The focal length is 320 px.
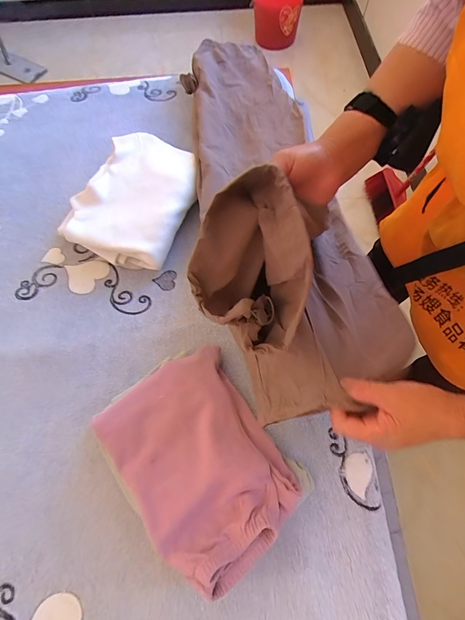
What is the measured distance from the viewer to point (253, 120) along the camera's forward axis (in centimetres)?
71.5

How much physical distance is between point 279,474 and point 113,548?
0.260 m

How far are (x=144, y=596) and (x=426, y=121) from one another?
0.674 meters

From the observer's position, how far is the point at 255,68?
0.783 m

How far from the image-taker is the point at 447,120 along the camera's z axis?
251mm

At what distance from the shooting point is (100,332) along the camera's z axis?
0.573 meters

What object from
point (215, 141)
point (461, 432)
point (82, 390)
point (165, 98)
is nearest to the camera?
point (461, 432)

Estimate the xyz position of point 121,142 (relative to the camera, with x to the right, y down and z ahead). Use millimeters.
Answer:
(-234, -353, 668)

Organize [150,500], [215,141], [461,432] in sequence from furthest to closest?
[215,141] → [150,500] → [461,432]

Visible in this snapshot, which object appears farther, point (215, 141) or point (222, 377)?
point (215, 141)

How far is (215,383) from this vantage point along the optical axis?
484 millimetres

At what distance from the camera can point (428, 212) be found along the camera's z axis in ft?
1.541

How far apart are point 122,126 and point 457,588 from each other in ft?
4.981

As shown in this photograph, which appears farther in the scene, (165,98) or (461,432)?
(165,98)

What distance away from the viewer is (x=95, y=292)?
0.612 m

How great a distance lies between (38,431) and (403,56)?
704 mm

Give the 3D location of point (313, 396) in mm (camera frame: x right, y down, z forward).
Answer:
(88, 95, 348)

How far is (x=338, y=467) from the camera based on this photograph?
475 millimetres

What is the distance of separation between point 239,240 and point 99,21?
2630 millimetres

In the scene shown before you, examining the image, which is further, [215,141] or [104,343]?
[215,141]

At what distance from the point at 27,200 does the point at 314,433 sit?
75.6 cm

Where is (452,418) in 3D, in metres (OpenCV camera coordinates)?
(0.212, 0.104, 0.305)

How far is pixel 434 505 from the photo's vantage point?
94.5cm
